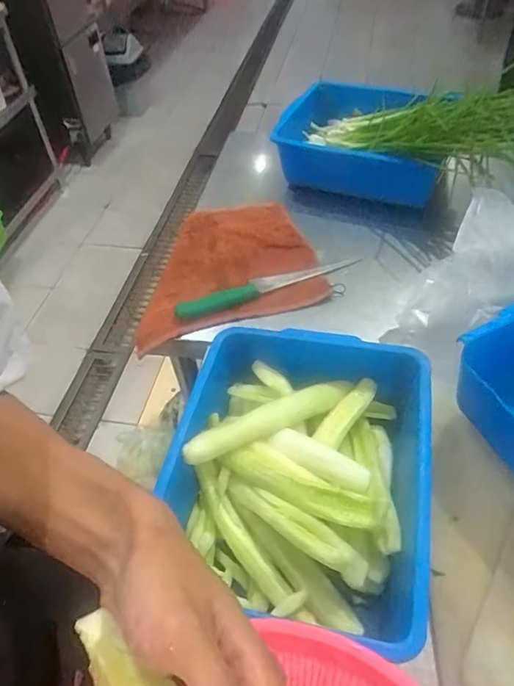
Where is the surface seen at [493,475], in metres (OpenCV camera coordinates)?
(0.237, 0.133, 0.503)

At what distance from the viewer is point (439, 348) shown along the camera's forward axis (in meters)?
0.60

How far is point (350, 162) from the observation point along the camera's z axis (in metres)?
0.82

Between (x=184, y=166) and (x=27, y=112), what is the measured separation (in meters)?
0.75

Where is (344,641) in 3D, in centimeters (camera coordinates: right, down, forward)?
(5.5, 18.8, 31.5)

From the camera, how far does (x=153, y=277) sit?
2127 millimetres

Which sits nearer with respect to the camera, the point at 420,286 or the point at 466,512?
the point at 466,512

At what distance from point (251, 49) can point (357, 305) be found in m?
2.38

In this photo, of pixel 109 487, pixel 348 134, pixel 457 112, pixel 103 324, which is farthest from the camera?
pixel 103 324

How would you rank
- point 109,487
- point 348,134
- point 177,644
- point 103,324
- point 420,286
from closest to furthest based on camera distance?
point 177,644
point 109,487
point 420,286
point 348,134
point 103,324

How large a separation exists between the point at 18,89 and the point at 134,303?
0.96 meters

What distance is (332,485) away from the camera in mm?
480

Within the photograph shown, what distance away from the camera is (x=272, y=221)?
32.85 inches

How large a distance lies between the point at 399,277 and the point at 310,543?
0.41 m

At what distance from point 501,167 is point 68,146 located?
86.69 inches

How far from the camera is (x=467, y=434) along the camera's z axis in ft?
1.77

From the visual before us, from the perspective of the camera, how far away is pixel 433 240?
2.560 ft

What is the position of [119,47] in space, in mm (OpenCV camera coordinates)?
(-660, -1417, 2402)

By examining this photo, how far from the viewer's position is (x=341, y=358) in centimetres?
55.8

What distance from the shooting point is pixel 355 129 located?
90.3 cm

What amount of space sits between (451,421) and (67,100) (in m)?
2.34

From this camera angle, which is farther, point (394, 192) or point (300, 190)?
point (300, 190)

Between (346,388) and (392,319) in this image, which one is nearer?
(346,388)
